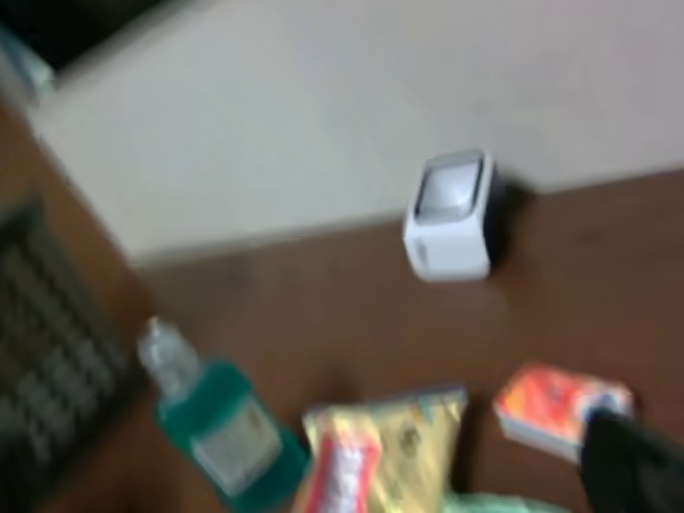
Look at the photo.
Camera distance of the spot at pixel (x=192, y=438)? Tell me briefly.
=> It's 37.3 cm away.
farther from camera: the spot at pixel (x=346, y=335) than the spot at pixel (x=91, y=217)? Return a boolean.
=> False
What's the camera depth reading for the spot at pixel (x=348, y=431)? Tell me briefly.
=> 36.7 cm or so.
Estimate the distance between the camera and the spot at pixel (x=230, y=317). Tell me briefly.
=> Maybe 71.3 cm.
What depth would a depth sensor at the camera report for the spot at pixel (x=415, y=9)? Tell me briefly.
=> Depth: 57.0 cm.
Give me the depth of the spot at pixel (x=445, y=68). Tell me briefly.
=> Its depth is about 59.5 cm.
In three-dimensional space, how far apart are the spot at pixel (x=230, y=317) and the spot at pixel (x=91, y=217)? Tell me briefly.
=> That's roughly 53.3 cm.
